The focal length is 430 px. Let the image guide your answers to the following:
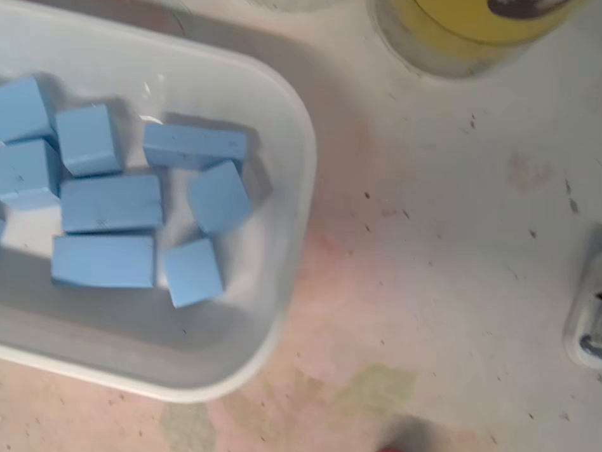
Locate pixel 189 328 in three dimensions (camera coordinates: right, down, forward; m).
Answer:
(-0.069, 0.059, 0.254)

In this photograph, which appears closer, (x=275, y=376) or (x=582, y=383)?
(x=275, y=376)

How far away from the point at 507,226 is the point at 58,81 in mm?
301

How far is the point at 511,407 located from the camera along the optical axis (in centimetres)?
29.5

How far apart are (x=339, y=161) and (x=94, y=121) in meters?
0.16

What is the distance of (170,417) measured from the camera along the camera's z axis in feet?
0.80

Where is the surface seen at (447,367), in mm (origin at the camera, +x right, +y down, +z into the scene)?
(87, 83, 290)

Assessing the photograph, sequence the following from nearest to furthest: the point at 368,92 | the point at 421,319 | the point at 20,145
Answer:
the point at 20,145
the point at 421,319
the point at 368,92

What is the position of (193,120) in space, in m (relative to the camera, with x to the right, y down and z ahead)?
(-0.069, -0.062, 0.270)

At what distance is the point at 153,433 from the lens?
23.9 centimetres

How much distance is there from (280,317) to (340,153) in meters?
0.13

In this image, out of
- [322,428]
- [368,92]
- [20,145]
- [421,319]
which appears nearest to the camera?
[20,145]

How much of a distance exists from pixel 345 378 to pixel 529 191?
168mm

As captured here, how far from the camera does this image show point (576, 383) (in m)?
0.31

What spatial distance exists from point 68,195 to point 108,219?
2.8 centimetres

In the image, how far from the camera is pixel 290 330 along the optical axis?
10.65 inches

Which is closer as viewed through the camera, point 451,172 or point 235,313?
point 235,313

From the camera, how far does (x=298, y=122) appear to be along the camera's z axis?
226 mm

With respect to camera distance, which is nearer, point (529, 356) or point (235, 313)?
point (235, 313)

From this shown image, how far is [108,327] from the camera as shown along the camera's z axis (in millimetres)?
242

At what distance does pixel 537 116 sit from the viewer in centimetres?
34.0

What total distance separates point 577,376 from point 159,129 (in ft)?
0.97

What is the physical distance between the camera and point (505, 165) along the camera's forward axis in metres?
0.33
